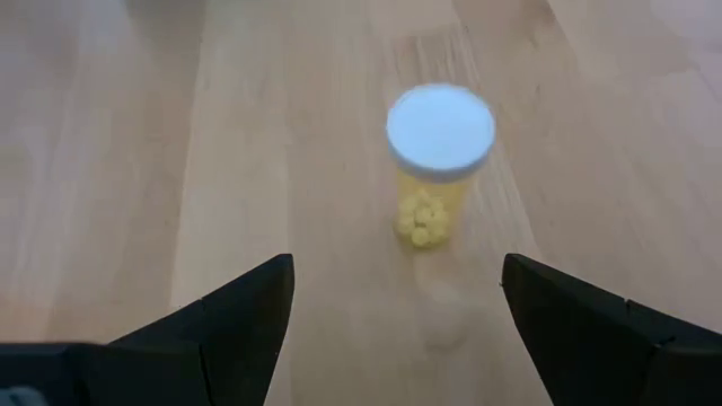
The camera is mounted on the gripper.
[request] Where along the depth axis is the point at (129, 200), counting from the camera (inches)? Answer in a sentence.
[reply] In camera coordinates, the point at (129, 200) has a depth of 6.3 in.
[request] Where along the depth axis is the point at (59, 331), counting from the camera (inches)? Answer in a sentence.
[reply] In camera coordinates, the point at (59, 331) has a depth of 5.4 in.
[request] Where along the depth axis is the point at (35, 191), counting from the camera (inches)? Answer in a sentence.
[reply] In camera coordinates, the point at (35, 191) has a depth of 6.5 in.
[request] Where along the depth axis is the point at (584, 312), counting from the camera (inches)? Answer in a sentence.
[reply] In camera coordinates, the point at (584, 312) has a depth of 2.8 in.
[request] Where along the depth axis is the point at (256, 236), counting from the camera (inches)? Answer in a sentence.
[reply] In camera coordinates, the point at (256, 236) has a depth of 5.8 in.
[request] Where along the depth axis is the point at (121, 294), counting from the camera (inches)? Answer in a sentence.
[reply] In camera coordinates, the point at (121, 294) has a depth of 5.5 in.
